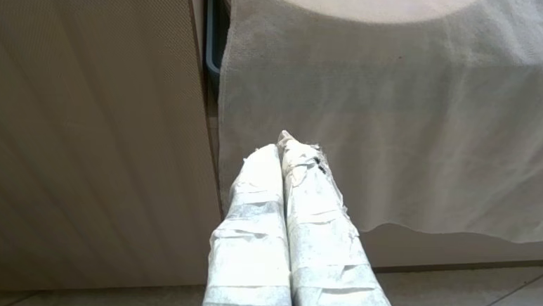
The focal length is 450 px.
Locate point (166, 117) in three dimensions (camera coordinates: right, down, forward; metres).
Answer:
(-0.082, -0.027, 0.342)

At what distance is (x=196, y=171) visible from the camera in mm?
412

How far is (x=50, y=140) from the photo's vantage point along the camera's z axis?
0.360 m

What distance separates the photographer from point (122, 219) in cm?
49.1

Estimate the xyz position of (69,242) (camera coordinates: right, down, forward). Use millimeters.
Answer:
(-256, 113, 540)

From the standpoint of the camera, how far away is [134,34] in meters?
0.273

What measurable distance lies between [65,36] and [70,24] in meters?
0.011

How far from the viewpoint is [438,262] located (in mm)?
706

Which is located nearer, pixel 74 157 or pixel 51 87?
pixel 51 87

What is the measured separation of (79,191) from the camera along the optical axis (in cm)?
43.4

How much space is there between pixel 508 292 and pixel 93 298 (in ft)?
2.295

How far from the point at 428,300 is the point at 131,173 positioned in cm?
54.9

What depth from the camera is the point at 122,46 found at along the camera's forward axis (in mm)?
280

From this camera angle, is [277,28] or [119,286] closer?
[277,28]

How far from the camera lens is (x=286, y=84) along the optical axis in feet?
1.124

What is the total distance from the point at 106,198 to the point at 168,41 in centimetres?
23.0
